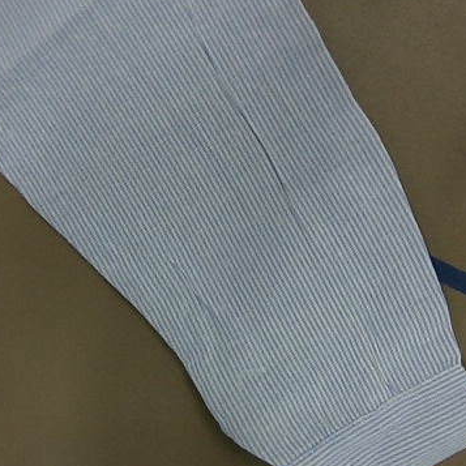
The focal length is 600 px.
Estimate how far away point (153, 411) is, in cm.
31.8
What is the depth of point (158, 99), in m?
0.302
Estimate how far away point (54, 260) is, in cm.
31.3
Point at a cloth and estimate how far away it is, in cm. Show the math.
Position in the image: (162, 102)
Edges: (86, 258), (322, 43)
Size in the image = sqrt((322 - 86)**2 + (258 - 43)**2) = 319 px
True size ~ 15.9 cm
Distance from the camera = focal length * true size / size in the image = 600 * 15.9 / 319 = 29.9 cm
